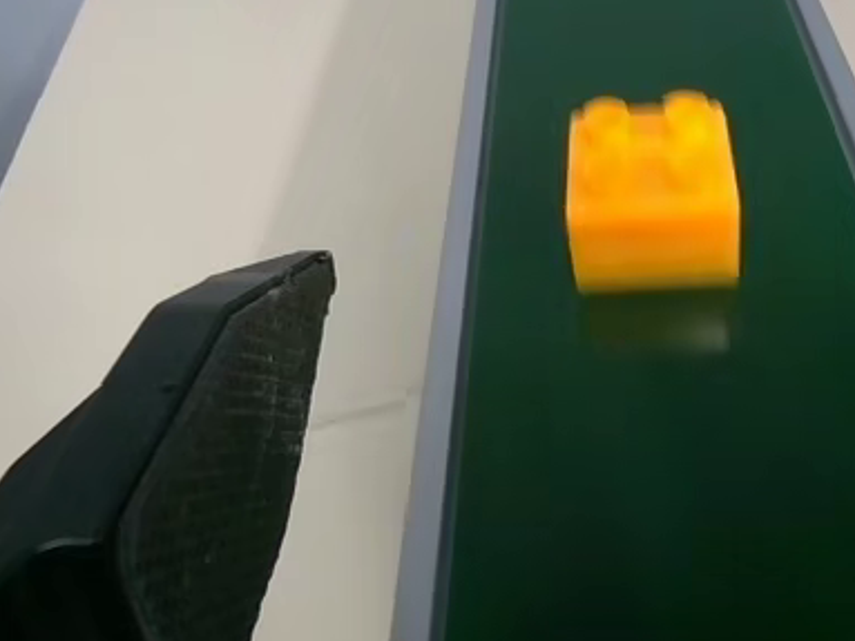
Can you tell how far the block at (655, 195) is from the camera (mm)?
About 152 mm from the camera.
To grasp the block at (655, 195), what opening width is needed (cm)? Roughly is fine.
Approximately 3 cm.
